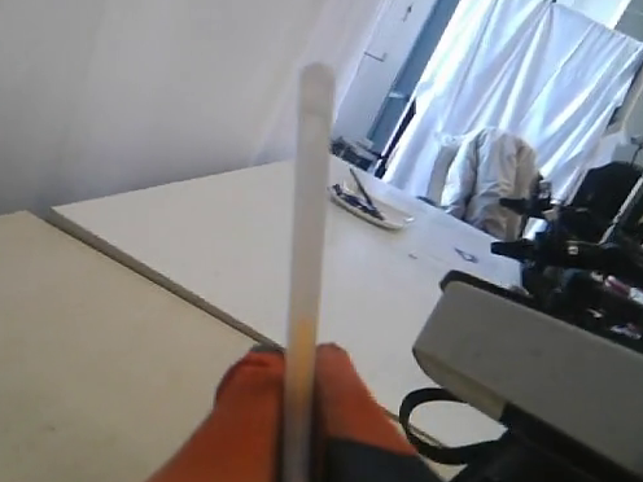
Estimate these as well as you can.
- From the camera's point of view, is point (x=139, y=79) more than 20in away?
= yes
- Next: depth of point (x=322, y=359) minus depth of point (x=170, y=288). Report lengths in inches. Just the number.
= -27.9
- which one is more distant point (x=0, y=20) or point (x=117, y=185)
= point (x=117, y=185)
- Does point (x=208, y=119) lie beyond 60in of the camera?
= no
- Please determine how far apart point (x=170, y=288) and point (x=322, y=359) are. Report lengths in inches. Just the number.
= 28.9
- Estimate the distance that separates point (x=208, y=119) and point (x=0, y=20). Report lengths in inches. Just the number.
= 18.7
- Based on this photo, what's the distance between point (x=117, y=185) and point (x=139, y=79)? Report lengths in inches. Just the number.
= 7.0
